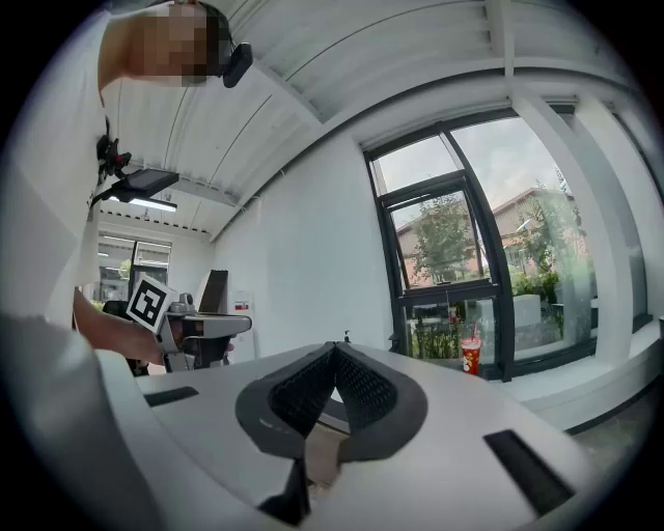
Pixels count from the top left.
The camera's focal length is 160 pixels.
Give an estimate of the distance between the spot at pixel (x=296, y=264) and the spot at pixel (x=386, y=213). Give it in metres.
It's about 0.93 metres.
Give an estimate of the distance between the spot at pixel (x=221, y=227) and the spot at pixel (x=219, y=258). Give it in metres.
It's about 0.69 metres.
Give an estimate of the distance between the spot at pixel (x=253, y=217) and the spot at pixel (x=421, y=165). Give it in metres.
It's about 2.22 metres.
